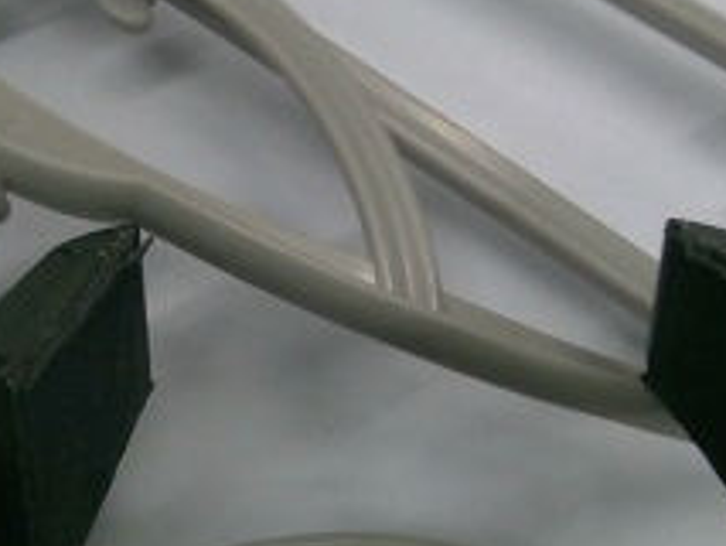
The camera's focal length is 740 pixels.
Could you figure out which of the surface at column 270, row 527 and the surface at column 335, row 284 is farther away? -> The surface at column 270, row 527.
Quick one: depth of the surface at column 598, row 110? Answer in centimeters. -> Roughly 15.5 cm.
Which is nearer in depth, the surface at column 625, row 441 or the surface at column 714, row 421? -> The surface at column 714, row 421.
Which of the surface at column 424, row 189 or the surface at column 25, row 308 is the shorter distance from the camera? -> The surface at column 25, row 308.
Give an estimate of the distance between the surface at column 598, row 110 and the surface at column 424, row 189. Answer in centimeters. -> Roughly 4.5 cm.
